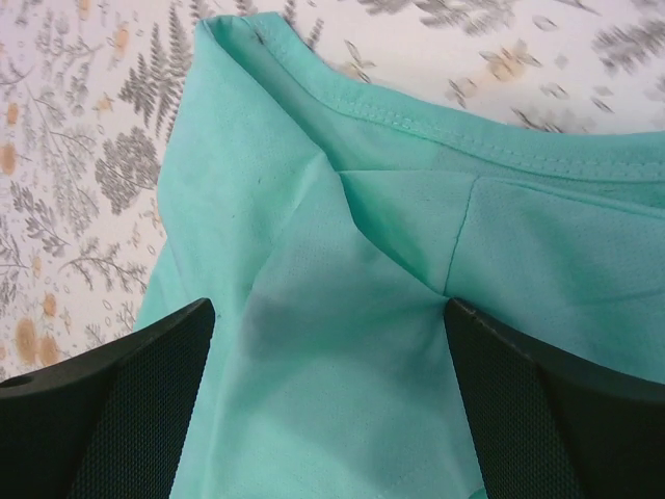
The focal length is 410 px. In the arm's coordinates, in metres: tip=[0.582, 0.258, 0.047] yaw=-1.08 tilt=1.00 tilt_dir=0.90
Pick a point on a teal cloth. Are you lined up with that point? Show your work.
Teal cloth: pixel (330, 205)
Going straight down, the gripper lands at: (338, 304)
Error right in the image ≈ -0.003 m
Error up in the image ≈ 0.038 m
Image right, in the arm's axes = (cos(yaw), sin(yaw)) = (cos(-1.08), sin(-1.08)) = (0.471, -0.882)
Image up, in the arm's axes = (-sin(yaw), cos(yaw)) = (0.882, 0.471)
Move = error right × image right + error up × image up = -0.003 × (0.471, -0.882) + 0.038 × (0.882, 0.471) = (0.032, 0.021) m
Target = tip + move = (0.582, 0.258) + (0.032, 0.021) = (0.614, 0.279) m
Distance to move = √(0.032² + 0.021²) = 0.038 m
Lined up (within 0.02 m)? 0.038 ≥ 0.02, so no
